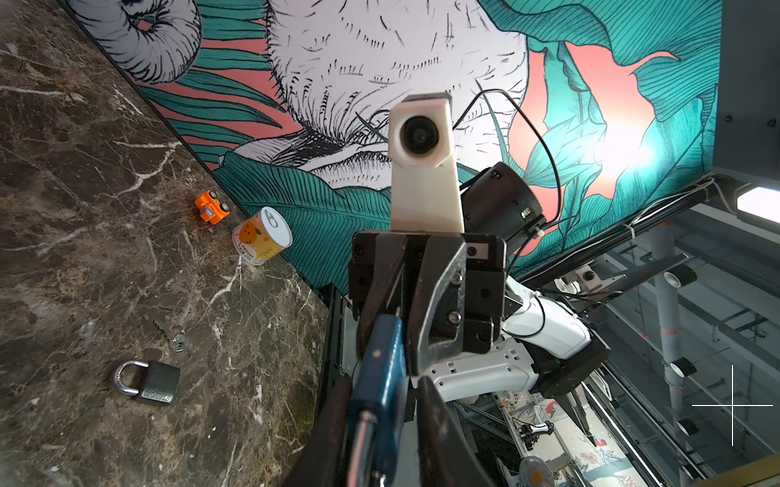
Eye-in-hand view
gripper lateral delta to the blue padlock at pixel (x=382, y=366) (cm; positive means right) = +0.1
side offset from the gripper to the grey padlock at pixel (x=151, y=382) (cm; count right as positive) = -20.5
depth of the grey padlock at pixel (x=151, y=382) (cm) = 24.6
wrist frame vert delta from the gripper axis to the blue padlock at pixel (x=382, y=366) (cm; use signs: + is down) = -1.3
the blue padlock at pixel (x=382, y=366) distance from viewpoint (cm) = 8.8
